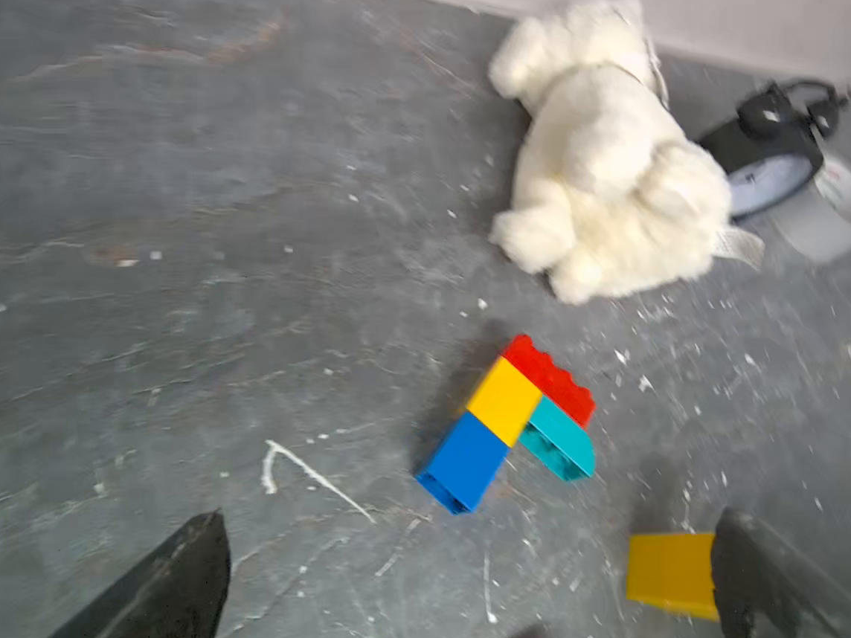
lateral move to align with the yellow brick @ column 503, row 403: right 2.0 cm
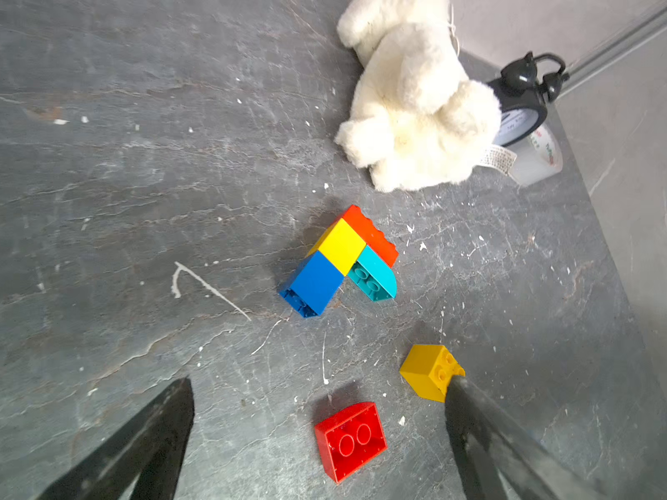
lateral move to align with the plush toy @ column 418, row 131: right 10.0 cm
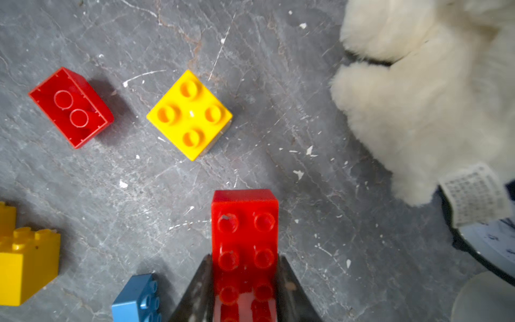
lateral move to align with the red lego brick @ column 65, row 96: left 14.1 cm
